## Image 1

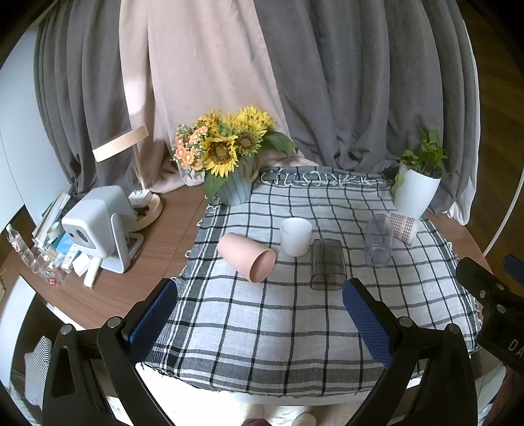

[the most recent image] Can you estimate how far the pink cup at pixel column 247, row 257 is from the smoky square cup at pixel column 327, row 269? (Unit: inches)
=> about 6.8 inches
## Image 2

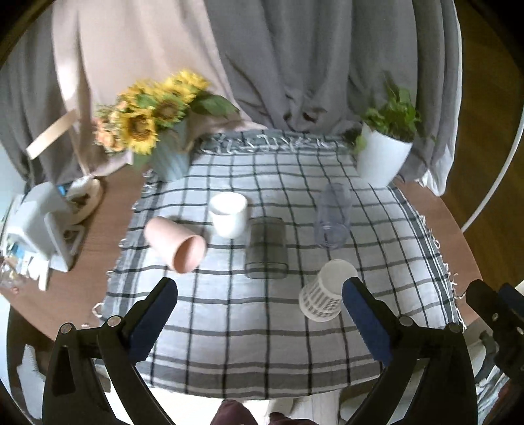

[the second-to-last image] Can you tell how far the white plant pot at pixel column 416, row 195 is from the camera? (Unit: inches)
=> about 17.3 inches
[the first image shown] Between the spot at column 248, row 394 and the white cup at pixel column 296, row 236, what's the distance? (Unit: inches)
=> about 12.0 inches
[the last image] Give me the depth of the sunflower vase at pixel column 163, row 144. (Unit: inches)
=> about 15.4 inches
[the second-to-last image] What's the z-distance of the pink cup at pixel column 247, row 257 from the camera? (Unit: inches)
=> about 14.1 inches
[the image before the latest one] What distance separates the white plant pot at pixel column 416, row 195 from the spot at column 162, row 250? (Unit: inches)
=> about 28.2 inches
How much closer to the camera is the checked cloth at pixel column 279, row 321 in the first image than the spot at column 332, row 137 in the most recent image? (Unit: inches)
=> 9.4 inches
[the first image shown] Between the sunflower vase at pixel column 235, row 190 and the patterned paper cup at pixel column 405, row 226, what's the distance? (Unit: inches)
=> about 18.4 inches
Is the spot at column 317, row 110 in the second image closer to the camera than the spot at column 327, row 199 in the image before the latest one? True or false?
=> true
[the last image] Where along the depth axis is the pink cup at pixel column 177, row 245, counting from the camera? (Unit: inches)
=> about 11.2 inches
